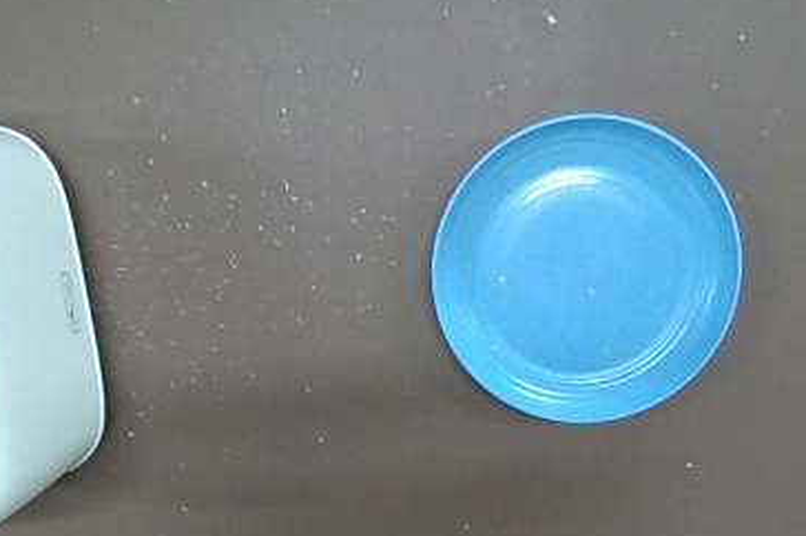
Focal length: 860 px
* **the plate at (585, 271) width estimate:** 0.197 metres
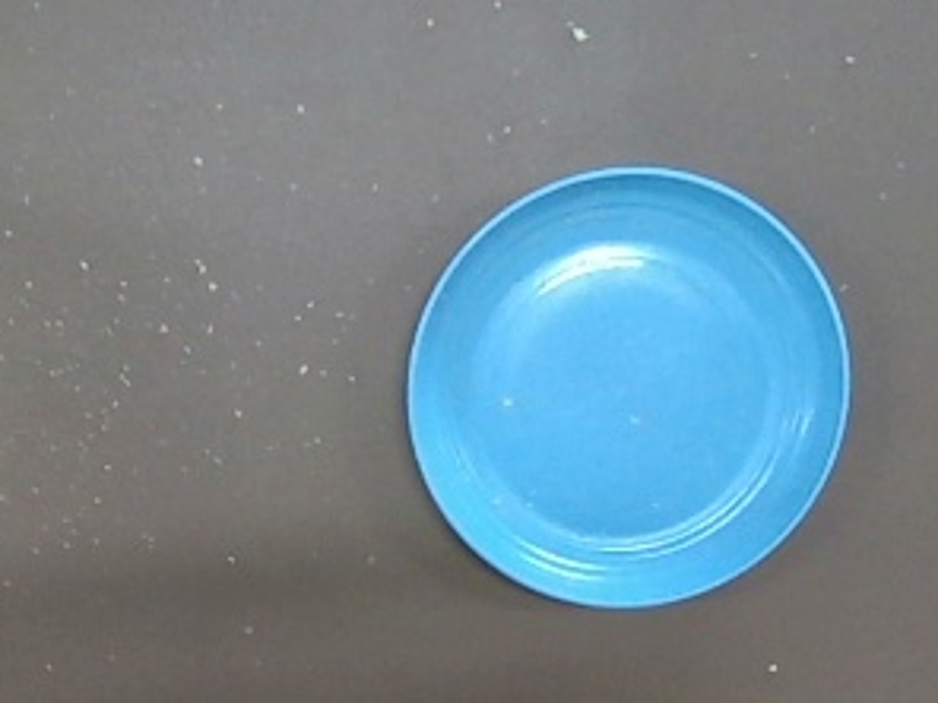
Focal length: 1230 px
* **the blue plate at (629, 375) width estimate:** 0.197 metres
